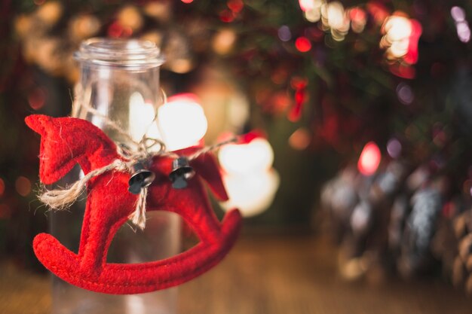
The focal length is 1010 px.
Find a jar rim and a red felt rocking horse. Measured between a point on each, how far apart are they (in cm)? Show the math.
Jar rim: at (120, 53), depth ≈ 50.4 cm
Red felt rocking horse: at (121, 205), depth ≈ 48.1 cm
Offset in the image plane ≈ 7.6 cm
Depth offset = 50.4 - 48.1 = 2.3 cm
Straight-line distance = √(offset in the image plane² + depth offset²) = √(7.6² + 2.3²) = 7.9 cm
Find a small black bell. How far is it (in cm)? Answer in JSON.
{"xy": [181, 172], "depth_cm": 48.7}
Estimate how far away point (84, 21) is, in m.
0.587
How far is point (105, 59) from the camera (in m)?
0.505
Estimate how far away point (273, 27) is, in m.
0.589
